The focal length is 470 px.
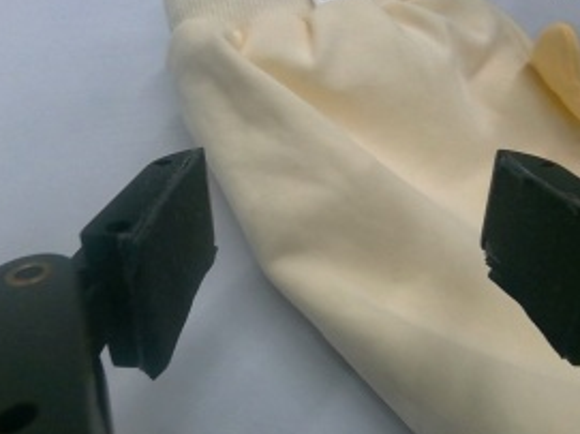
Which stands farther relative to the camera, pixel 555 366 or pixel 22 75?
pixel 22 75

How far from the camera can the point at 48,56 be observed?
0.181 metres

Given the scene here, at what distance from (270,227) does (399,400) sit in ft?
0.205

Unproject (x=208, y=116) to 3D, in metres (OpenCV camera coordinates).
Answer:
(-0.022, -0.028, 0.131)

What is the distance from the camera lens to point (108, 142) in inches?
6.61

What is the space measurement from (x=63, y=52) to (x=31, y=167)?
0.052 metres

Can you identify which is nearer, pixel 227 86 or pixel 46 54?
pixel 227 86

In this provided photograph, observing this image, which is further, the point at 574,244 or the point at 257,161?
the point at 257,161

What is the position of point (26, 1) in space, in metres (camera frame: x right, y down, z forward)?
(-0.104, -0.086, 0.191)

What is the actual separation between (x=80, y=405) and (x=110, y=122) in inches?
5.45

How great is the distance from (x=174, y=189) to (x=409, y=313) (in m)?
0.073

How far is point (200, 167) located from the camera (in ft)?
0.344

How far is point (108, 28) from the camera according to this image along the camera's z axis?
0.191m

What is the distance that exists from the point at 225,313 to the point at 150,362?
64 millimetres

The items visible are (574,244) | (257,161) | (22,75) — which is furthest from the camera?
(22,75)

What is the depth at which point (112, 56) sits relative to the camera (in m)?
0.186

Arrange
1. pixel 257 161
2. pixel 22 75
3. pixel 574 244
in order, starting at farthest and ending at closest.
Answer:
pixel 22 75
pixel 257 161
pixel 574 244

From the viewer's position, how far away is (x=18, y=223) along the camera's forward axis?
0.490ft

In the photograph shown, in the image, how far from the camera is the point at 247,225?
0.434 feet

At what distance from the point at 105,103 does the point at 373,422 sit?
0.144 meters

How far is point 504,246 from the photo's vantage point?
9.8 cm

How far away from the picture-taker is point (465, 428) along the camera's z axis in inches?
4.94

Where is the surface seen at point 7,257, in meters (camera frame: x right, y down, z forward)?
(-0.085, 0.012, 0.144)
